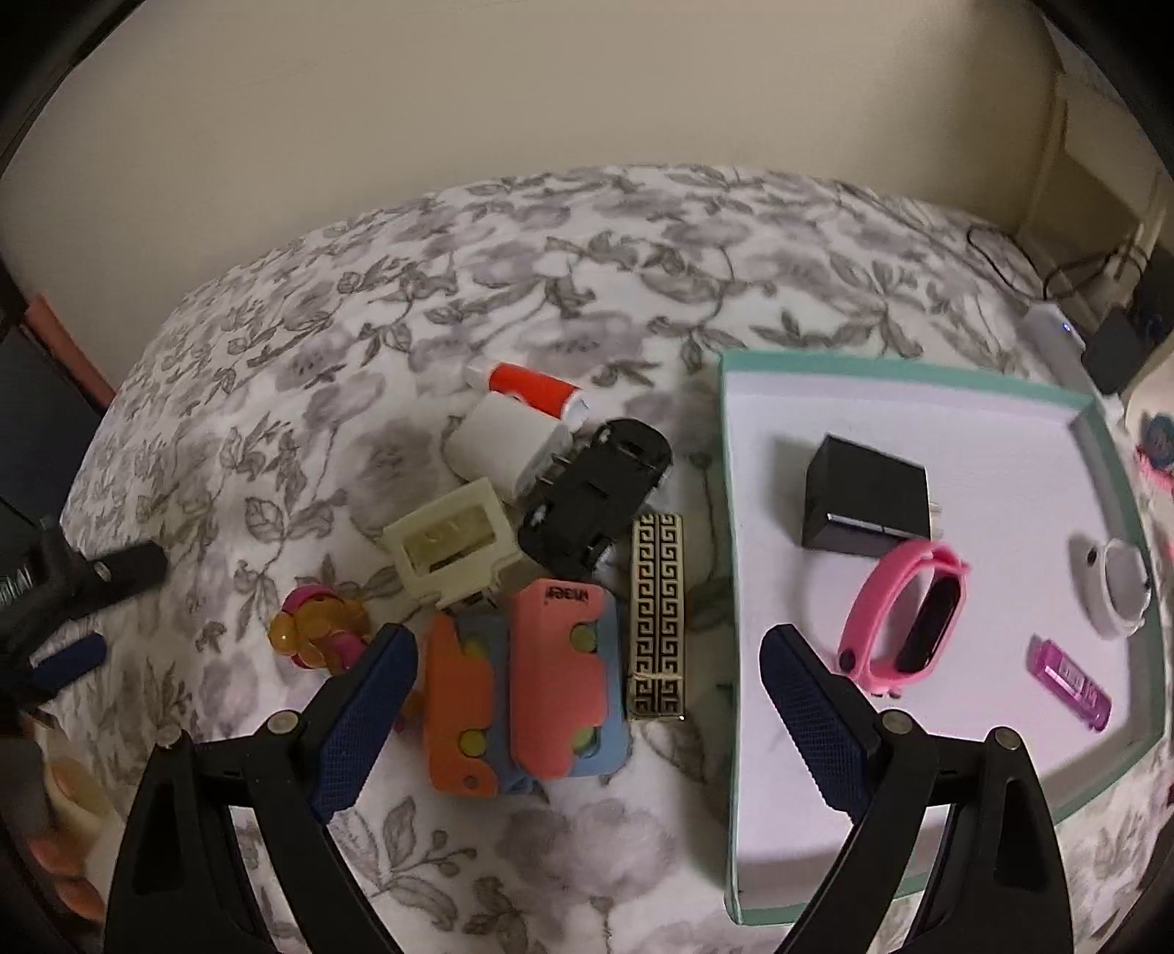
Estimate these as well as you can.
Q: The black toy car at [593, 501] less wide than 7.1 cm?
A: Yes
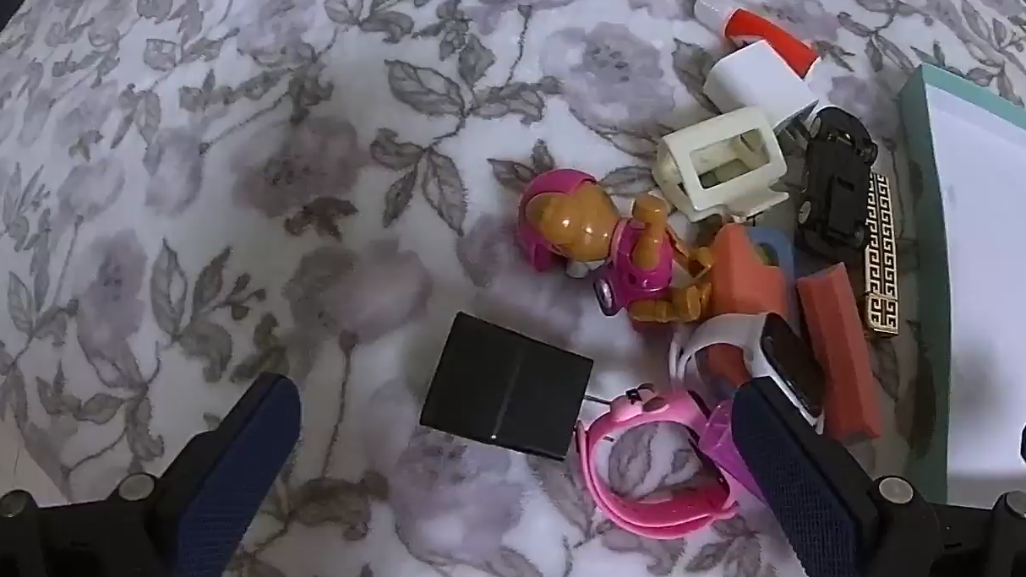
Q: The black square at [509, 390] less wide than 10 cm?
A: Yes
